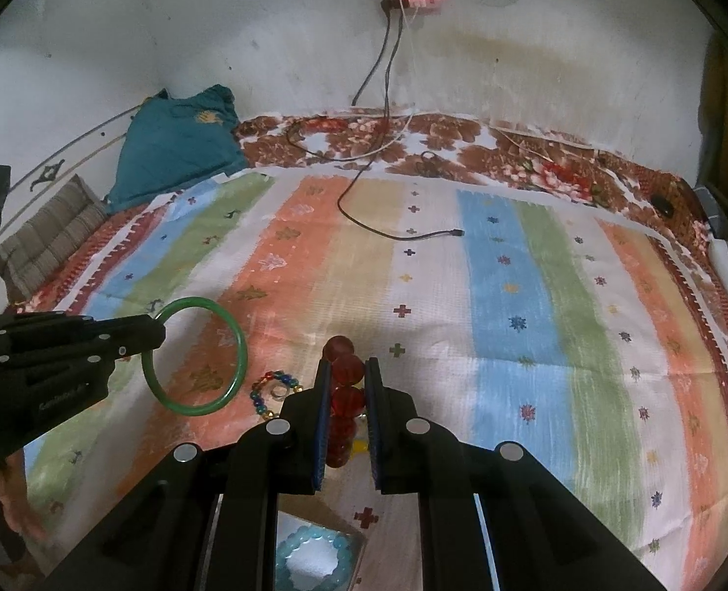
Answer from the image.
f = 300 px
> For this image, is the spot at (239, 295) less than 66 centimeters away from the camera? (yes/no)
yes
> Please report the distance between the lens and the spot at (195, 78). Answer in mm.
786
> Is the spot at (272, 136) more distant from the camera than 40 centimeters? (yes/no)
yes
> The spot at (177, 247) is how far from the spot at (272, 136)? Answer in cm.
51.0
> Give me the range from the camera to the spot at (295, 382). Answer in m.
0.294
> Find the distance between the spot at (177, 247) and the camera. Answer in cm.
46.2
